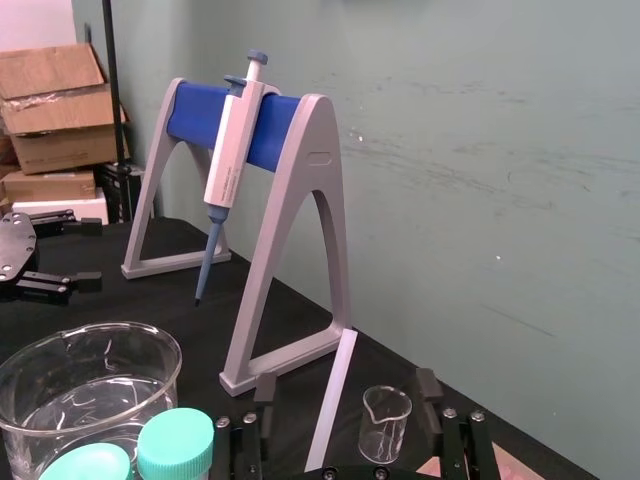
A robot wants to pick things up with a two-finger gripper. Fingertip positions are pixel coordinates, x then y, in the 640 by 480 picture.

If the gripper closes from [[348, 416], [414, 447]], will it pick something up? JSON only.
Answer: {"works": true}

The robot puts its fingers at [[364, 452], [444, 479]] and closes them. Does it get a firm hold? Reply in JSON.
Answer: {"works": false, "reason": "slips"}

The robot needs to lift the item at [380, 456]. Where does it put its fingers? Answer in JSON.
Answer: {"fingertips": [[346, 418], [418, 439]]}

